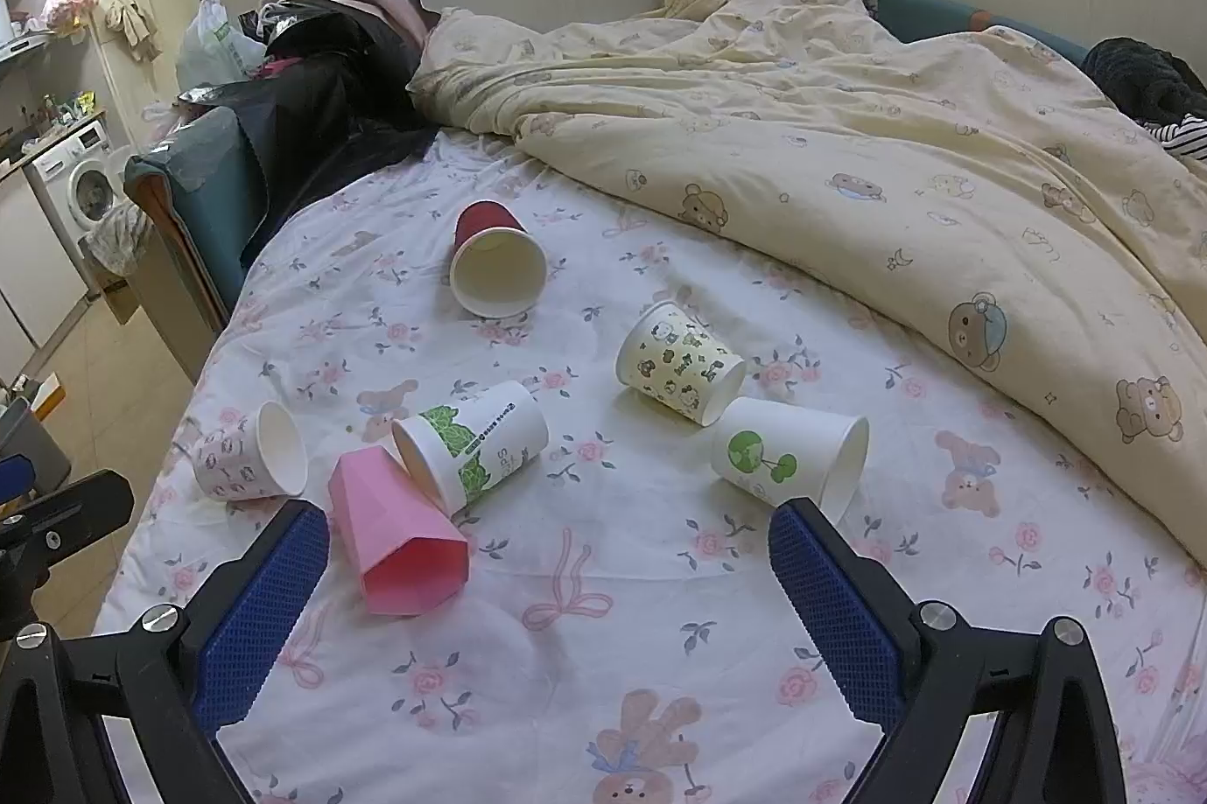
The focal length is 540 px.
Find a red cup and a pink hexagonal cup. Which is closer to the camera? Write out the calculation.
Red cup: at (499, 269), depth ≈ 47.4 cm
Pink hexagonal cup: at (387, 505), depth ≈ 27.7 cm
Depths: 27.7 < 47.4
Closer to the camera: pink hexagonal cup
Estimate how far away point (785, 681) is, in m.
0.22
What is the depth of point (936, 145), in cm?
47.7
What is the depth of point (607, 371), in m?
0.42
